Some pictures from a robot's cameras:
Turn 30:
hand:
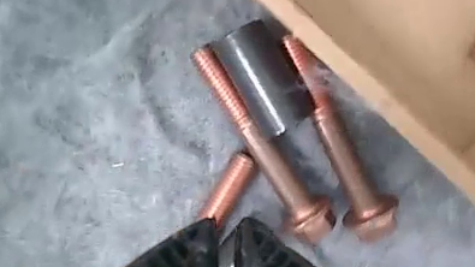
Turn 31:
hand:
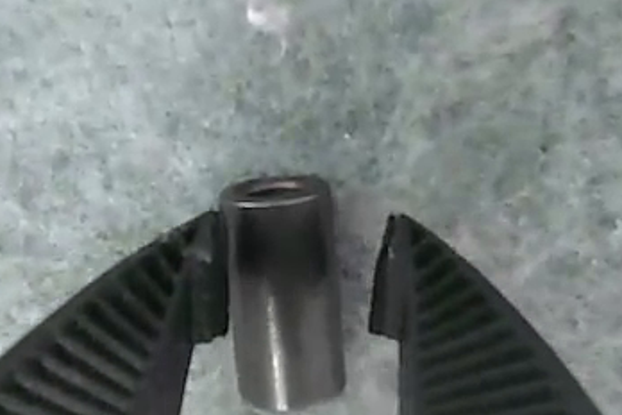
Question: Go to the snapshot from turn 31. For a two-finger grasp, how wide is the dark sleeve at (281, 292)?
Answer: 1.7 centimeters

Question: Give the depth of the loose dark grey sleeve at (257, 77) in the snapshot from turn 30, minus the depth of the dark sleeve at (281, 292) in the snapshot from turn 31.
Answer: 5.3 centimeters

